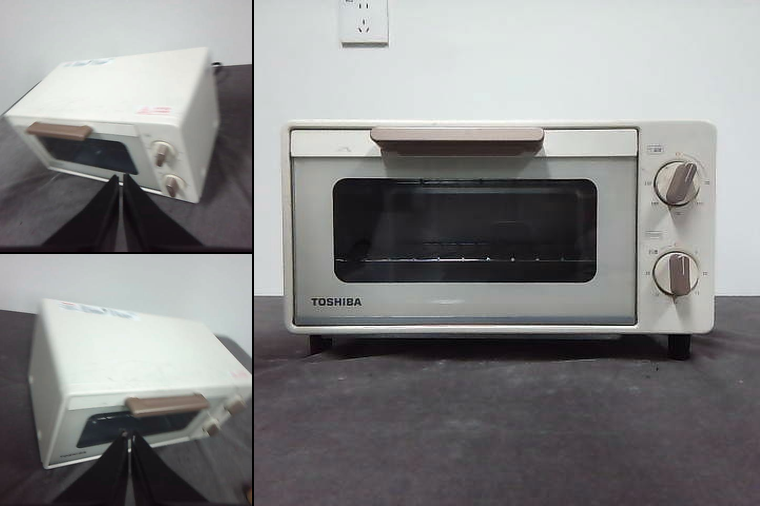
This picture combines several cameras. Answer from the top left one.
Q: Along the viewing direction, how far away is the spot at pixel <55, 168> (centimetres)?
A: Around 57.4 cm.
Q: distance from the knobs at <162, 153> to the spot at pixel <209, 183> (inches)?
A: Around 7.3 in.
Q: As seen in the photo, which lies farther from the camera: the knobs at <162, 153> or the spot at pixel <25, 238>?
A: The spot at pixel <25, 238>.
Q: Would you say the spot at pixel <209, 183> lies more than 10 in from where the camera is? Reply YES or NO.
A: YES.
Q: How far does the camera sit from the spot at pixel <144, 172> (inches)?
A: Around 16.1 in.
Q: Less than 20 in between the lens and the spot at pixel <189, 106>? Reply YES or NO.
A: YES.
